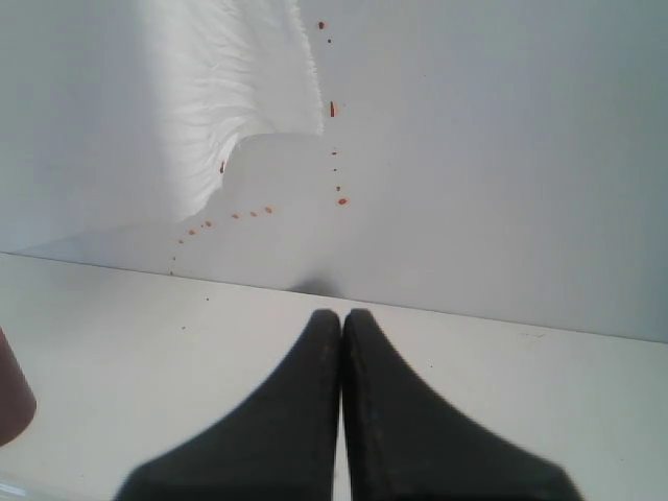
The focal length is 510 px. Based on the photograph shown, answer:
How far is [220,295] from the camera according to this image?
0.64 m

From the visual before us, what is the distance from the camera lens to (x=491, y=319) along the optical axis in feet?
1.93

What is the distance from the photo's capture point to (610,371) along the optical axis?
20.52 inches

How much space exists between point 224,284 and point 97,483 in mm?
270

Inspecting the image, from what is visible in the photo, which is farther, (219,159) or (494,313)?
(494,313)

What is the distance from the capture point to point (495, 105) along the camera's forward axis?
17.43 inches

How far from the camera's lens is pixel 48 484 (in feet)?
1.42

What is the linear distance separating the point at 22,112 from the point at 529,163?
1.699ft

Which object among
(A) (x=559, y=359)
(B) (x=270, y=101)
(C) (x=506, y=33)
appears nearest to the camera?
(C) (x=506, y=33)

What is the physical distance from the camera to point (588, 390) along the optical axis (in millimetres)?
502

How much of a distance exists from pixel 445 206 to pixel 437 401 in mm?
451

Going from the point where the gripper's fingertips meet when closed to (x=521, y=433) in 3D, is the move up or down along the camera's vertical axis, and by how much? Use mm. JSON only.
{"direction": "down", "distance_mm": 150}

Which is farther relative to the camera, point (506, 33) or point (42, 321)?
point (42, 321)

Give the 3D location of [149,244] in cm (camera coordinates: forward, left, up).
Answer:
(64.6, 23.0, -2.0)

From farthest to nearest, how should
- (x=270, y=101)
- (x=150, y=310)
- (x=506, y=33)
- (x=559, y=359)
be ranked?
(x=150, y=310)
(x=559, y=359)
(x=270, y=101)
(x=506, y=33)

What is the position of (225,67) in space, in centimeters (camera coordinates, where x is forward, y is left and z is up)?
(43.7, 9.1, 13.7)

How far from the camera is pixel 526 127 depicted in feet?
1.47

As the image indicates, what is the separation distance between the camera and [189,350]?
561 millimetres

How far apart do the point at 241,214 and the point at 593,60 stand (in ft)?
1.22

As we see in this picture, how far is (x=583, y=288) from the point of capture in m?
0.53

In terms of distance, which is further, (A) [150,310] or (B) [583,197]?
(A) [150,310]

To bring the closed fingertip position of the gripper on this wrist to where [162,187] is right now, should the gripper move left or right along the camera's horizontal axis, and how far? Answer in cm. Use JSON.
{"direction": "left", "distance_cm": 14.0}

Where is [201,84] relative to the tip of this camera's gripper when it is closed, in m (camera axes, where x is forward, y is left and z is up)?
(0.287, 0.105, 0.148)

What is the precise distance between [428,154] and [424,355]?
21.3 centimetres

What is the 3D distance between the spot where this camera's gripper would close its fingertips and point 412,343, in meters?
0.46

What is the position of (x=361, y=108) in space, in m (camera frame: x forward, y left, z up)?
(0.471, -0.026, 0.110)

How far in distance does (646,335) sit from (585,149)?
9.35 inches
